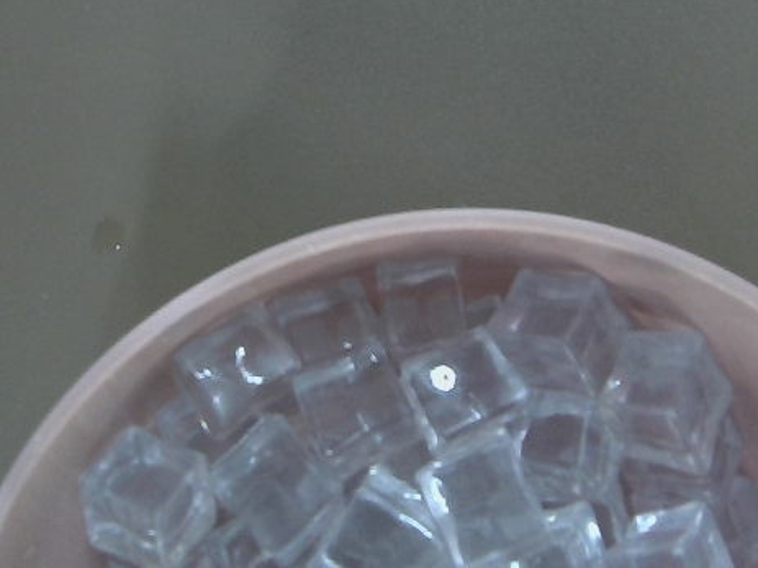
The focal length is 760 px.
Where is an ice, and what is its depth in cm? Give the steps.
Pixel: (146, 493)
Edges: (85, 474), (208, 528)
Size in the image = sqrt((208 - 85)^2 + (528 - 474)^2) = 134 px
True size ≈ 3.1 cm
Distance = focal length * true size / size in the image = 760 * 3.1 / 134 = 17.6 cm
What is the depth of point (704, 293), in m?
0.147
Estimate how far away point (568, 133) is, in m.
0.241
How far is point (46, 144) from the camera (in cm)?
24.2
